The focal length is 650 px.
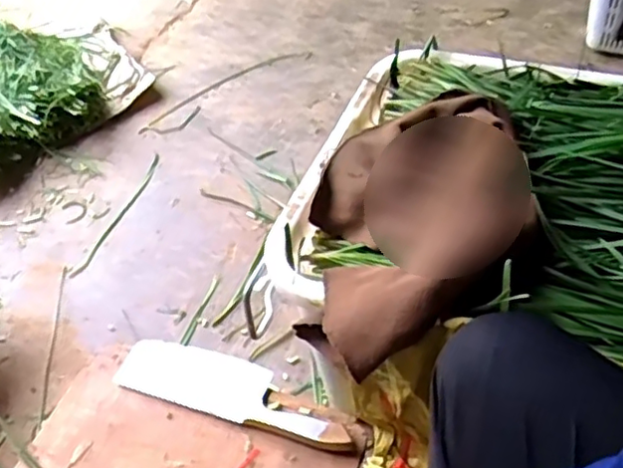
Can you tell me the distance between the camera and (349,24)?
1719mm

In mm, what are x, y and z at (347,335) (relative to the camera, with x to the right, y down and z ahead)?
(34, 94, 603)

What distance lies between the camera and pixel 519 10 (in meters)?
1.674

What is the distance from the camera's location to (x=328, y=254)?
2.470 feet

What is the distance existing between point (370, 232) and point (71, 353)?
24.14 inches

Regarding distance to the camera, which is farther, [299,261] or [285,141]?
[285,141]

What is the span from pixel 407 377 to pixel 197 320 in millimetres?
541

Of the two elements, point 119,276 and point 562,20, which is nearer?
point 119,276

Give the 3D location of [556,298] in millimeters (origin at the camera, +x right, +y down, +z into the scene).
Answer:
(250, 65, 659)

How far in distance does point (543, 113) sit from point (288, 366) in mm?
544

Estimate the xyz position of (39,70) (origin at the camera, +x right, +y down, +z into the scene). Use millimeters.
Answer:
(-635, -382, 1508)

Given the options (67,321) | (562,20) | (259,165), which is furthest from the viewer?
(562,20)

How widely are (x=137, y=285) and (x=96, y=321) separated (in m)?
0.097

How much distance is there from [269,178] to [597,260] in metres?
0.774

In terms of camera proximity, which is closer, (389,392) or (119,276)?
(389,392)

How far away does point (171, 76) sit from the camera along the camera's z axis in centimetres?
162.3

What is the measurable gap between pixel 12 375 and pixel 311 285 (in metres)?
0.679

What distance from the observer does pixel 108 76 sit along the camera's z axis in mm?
1663

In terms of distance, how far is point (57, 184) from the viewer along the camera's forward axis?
139.8cm

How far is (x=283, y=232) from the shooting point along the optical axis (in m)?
0.718

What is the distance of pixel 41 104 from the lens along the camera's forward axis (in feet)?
4.728

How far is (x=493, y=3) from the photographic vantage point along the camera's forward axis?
1.721 meters

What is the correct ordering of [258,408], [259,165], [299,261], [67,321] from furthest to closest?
1. [259,165]
2. [67,321]
3. [299,261]
4. [258,408]
